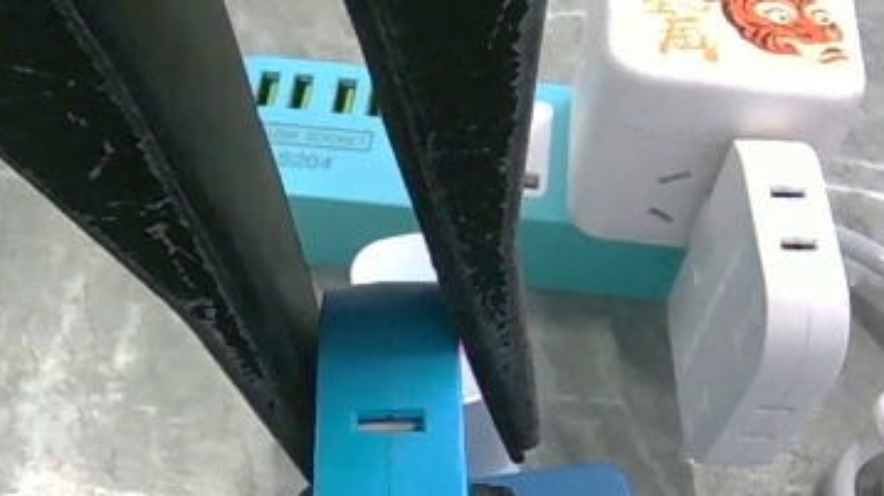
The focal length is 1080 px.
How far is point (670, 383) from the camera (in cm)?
29.2
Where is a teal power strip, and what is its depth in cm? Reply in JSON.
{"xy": [324, 127], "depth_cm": 29.2}
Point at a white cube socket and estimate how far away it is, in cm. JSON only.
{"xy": [724, 57], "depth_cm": 22.4}
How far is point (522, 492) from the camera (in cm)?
18.0
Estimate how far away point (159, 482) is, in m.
0.273
